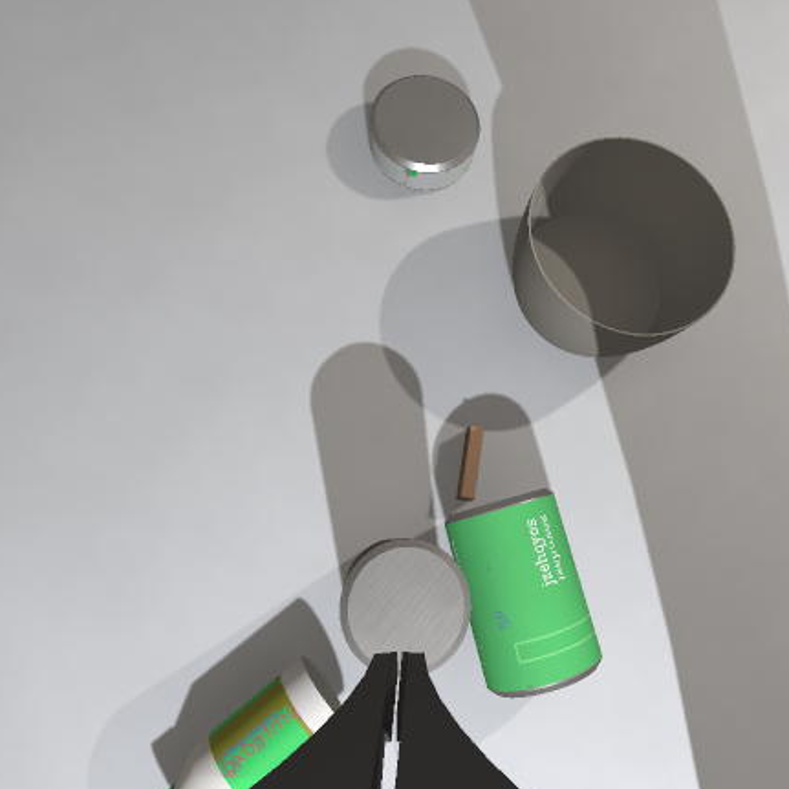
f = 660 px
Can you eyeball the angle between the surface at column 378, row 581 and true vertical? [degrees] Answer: 90
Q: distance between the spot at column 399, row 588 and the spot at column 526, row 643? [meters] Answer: 0.098
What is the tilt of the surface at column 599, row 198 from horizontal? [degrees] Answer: 78
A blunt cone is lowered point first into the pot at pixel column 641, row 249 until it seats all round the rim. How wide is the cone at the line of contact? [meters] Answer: 0.141
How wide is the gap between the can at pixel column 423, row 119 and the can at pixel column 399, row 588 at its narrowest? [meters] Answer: 0.265
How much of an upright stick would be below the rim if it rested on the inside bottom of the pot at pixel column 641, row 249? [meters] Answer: 0.090
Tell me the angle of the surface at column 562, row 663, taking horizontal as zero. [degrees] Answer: 6
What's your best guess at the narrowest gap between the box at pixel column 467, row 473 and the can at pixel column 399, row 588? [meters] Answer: 0.040
